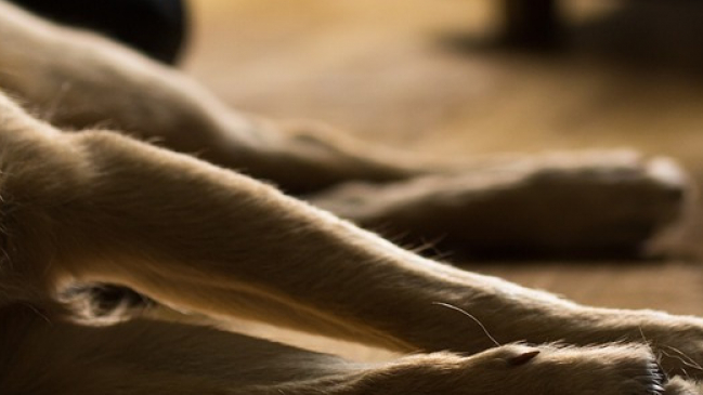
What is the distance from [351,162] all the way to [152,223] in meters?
0.79

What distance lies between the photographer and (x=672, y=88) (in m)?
3.71

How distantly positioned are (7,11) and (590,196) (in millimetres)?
797

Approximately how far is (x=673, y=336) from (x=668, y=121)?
6.21ft

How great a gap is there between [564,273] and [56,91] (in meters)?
0.69

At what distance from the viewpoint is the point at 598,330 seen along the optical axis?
150 cm

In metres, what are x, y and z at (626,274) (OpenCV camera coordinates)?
(0.36, 0.10, 2.18)

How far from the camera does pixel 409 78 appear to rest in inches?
155

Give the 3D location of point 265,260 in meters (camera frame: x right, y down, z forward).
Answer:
(-0.08, 0.06, 1.56)

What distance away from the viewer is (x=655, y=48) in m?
4.31

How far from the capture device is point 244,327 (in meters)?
2.02

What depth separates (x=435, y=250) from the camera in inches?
88.7

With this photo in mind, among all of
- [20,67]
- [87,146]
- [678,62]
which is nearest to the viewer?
[87,146]

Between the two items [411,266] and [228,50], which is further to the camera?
[228,50]

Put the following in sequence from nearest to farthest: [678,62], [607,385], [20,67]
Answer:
[607,385] < [20,67] < [678,62]

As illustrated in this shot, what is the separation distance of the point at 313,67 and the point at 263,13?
3.79 ft

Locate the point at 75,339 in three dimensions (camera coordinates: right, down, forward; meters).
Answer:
(-0.26, 0.13, 1.59)

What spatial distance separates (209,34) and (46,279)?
10.8ft

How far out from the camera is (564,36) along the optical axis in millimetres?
4533

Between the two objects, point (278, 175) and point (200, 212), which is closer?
point (200, 212)

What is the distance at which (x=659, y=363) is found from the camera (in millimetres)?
1443

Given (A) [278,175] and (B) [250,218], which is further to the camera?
(A) [278,175]

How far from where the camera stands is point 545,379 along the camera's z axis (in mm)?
1390
